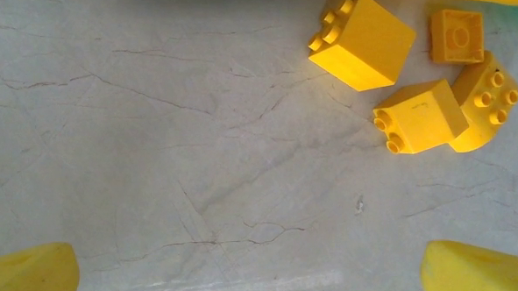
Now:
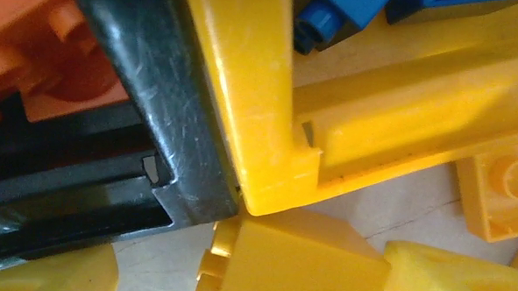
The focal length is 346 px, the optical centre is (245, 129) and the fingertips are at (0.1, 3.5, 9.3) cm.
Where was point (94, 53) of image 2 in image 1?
out of view
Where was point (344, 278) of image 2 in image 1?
[398, 32]
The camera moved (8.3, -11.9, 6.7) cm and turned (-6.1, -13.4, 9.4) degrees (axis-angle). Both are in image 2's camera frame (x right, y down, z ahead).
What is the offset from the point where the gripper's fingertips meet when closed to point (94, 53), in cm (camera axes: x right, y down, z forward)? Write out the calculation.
In image 1: out of view, so can't triangulate
Depth ≈ 8.1 cm
Right of the camera = (x - centre x) * depth / focal length = (94 - 245) * 8.1 / 346 = -3.5 cm
Down from the camera = (y - centre y) * depth / focal length = (53 - 129) * 8.1 / 346 = -1.8 cm
From the fingertips = (right, down, depth) - fingertips = (-3.5, -1.8, 8.1) - (0.1, 3.5, 9.3) = (-3.6, -5.3, -1.2) cm
Between the fingers? no
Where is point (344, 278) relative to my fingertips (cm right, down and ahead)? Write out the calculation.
In image 1: (398, 32)
Lens distortion: small
Corrected for the turn = (398, 32) rotated by (6.1, 13.4, -9.4) degrees = (492, -63)
Parallax in y = -63 - 278 = -341 px
Pixels from centre = -63 - 129 = -192 px
Depth = (focal length * move down - pixels from centre * move ahead) / parallax = (346 * (-11.9) - (-192) * 6.7) / (-341) = (-4117.4 - (-1286.4)) / (-341) = -2831 / (-341) = 8.3 cm
Right of the camera = (x - centre x) * depth / focal length = (344 - 245) * 8.3 / 346 = 2.4 cm
Down from the camera = (y - centre y) * depth / focal length = (278 - 129) * 8.3 / 346 = 3.6 cm
From the fingertips = (right, down, depth) - fingertips = (2.4, 3.6, 8.3) - (0.1, 3.5, 9.3) = (2.3, 0.1, -1.0) cm
Between the fingers? maybe
